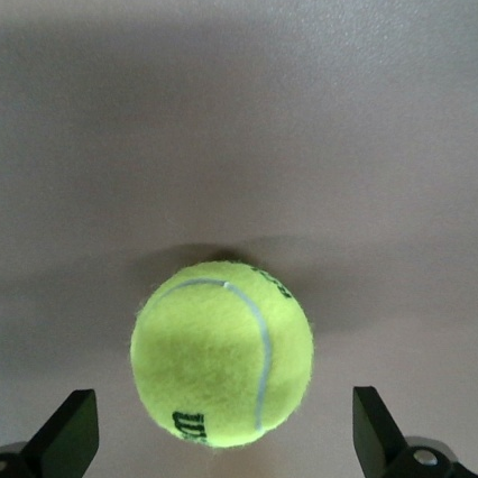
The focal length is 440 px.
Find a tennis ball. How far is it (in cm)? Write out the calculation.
Position in the image: (222, 342)
Edges: (221, 262), (221, 447)
Size in pixels = 447 - 262 = 185 px
Physical size: about 6.4 cm
Distance = focal length * physical size / size in pixels = 440 * 6.4 / 185 = 15.2 cm
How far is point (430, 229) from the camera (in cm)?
18.4
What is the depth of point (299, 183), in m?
0.172
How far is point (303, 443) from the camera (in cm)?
23.0
